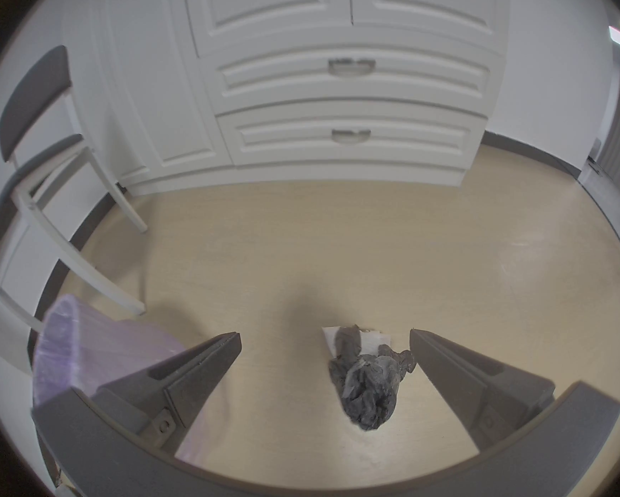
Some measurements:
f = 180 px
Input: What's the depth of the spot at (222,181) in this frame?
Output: 67.0 cm
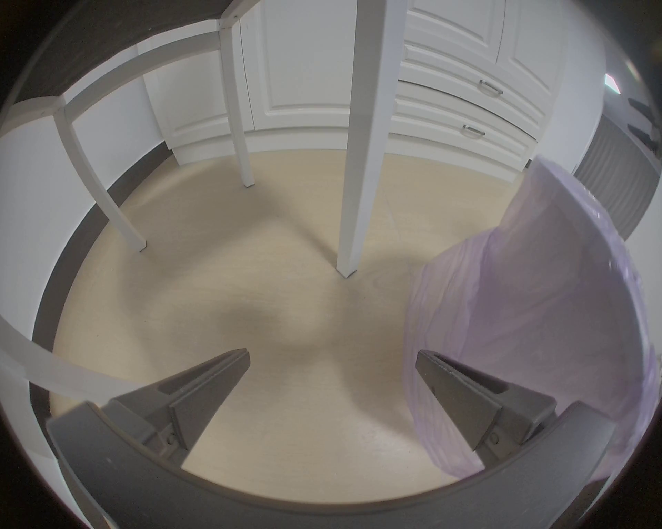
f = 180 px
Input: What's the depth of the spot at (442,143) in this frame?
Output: 52.6 cm
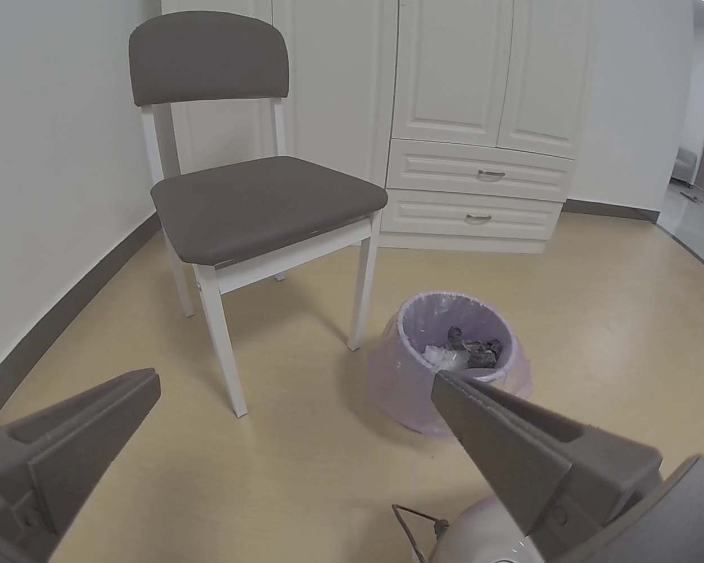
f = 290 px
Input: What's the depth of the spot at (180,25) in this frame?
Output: 38.3 cm
